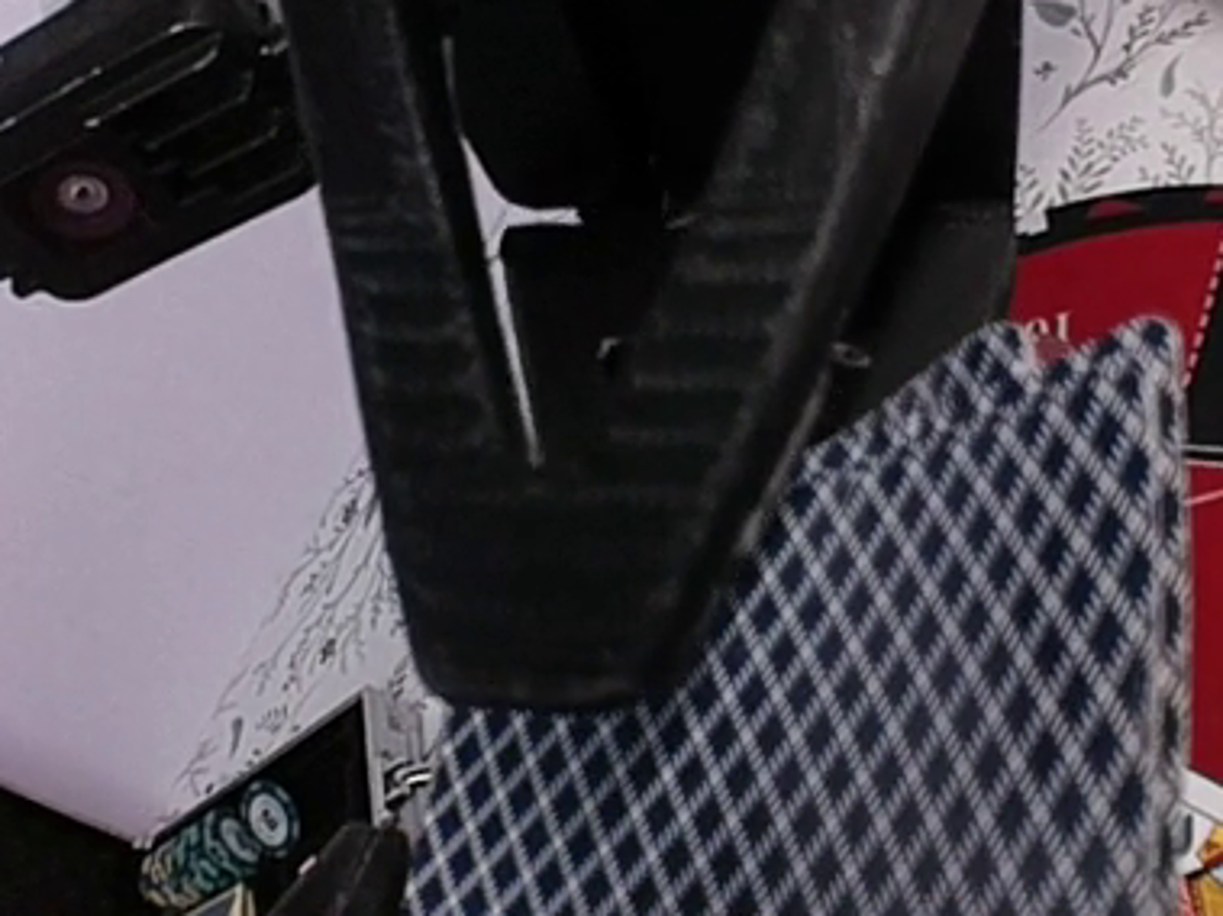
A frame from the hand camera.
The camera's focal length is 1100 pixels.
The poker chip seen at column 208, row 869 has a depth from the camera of 47.1 centimeters.
